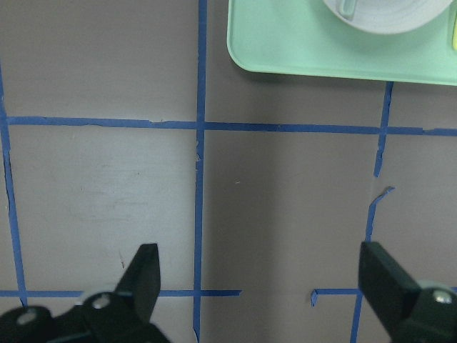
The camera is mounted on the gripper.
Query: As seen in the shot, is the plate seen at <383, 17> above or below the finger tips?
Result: In the shot, the plate seen at <383, 17> is above the finger tips.
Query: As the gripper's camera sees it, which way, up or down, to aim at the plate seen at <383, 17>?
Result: Up, in the camera frame.
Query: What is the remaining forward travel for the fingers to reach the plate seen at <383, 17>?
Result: Still 27.8cm.
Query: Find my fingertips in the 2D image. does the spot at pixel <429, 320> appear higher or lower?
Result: The spot at pixel <429, 320> is lower in the 2D image.
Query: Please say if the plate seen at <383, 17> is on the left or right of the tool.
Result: For the plate seen at <383, 17>, it's right.
